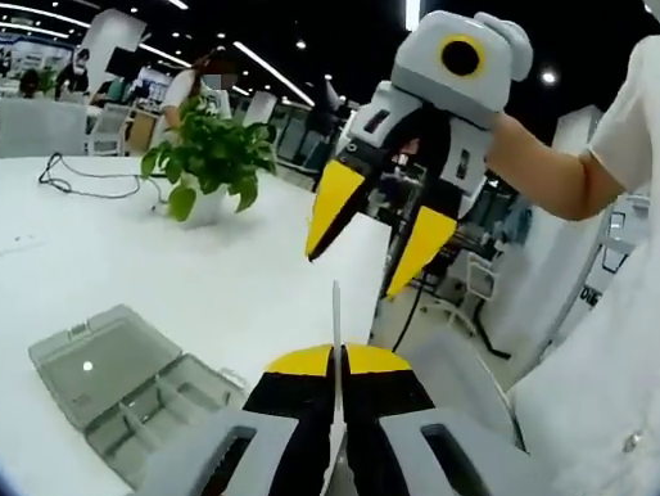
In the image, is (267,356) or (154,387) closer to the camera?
(154,387)

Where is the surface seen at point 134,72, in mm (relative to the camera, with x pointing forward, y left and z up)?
(2353, 2707, 2283)

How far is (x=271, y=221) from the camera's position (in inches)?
36.26

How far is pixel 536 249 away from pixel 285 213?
7.431 feet

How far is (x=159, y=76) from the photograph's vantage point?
3806mm

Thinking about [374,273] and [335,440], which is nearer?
[335,440]

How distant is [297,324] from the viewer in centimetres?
45.7

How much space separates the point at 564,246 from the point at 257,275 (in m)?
2.34

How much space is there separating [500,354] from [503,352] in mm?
42

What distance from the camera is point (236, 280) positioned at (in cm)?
50.3

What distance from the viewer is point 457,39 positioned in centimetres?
10.3

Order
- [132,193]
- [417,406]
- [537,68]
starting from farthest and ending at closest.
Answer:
[537,68], [132,193], [417,406]

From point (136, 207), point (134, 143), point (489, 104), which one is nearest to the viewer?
point (489, 104)

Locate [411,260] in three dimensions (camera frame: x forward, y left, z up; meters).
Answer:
(0.118, -0.036, -0.006)

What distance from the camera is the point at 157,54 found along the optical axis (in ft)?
11.69

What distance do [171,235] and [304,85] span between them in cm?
553.3

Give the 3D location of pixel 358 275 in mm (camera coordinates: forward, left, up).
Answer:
(768, -82, -79)

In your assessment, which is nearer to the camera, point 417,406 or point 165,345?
point 417,406

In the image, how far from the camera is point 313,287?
608 mm

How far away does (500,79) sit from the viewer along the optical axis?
0.368 feet

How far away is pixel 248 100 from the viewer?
188.20 inches

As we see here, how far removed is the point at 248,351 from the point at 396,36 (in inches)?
161.08

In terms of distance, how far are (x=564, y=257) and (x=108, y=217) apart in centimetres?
266.5
